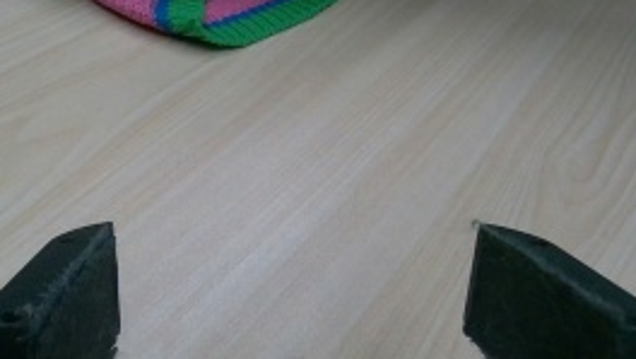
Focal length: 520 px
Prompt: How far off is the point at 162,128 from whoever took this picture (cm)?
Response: 20.9 centimetres

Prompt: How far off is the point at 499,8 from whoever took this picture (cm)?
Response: 31.1 centimetres

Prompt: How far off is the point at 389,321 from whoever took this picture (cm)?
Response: 16.6 centimetres

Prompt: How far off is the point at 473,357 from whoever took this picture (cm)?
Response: 16.2 centimetres

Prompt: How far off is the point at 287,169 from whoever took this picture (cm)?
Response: 20.4 centimetres

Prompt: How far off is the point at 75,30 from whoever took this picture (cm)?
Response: 24.6 centimetres

